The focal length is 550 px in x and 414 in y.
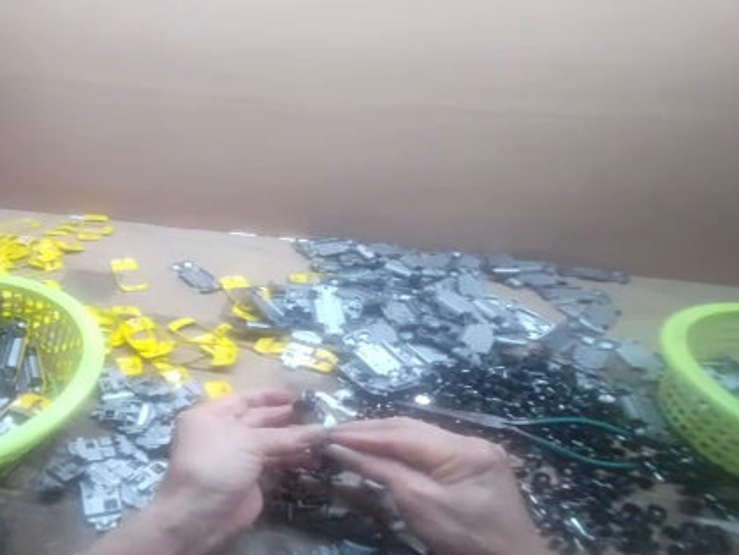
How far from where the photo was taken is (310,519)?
1.087 ft

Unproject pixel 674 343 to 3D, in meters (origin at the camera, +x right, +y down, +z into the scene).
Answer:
(0.195, 0.062, 0.473)

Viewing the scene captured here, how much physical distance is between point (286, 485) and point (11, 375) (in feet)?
0.709

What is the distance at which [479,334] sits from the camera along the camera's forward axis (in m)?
0.523

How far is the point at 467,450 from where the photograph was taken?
0.939 ft

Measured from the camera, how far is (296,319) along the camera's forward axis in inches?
19.37

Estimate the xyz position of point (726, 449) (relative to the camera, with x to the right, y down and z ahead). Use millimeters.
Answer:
(218, 151, 455)

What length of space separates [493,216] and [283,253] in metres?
0.238

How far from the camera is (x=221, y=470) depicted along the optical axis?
0.251 meters

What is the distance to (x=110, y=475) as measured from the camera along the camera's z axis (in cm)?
30.6

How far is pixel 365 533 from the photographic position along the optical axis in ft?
1.089

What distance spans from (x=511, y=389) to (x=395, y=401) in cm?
9.5

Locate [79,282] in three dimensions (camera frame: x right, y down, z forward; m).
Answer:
(-0.275, 0.003, 0.489)

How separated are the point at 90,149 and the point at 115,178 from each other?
5.2 centimetres

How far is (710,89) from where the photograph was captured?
0.760 meters

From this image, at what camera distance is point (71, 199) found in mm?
614
